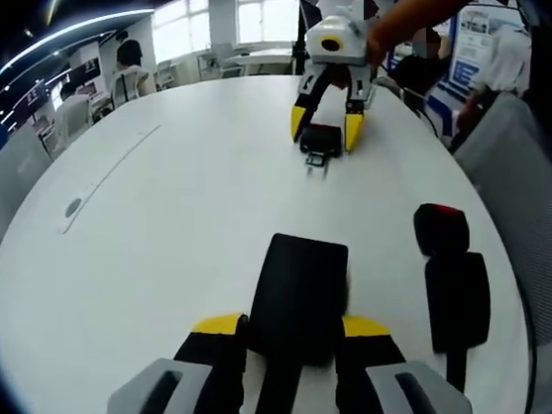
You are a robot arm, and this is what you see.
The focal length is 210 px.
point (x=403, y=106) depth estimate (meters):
0.420
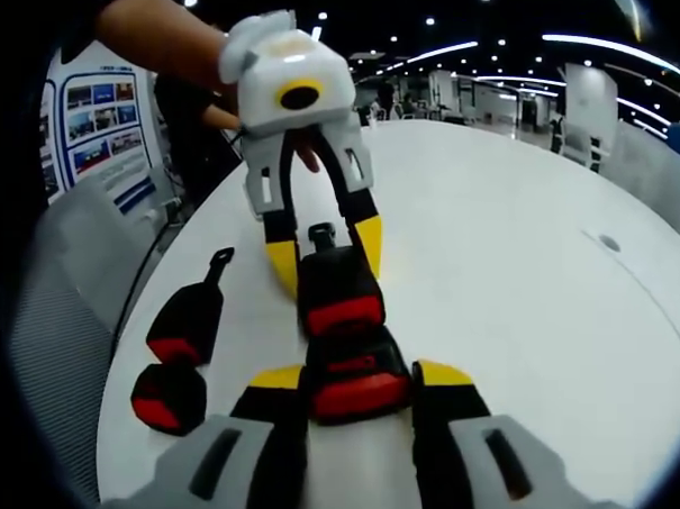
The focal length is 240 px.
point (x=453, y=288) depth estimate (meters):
0.164
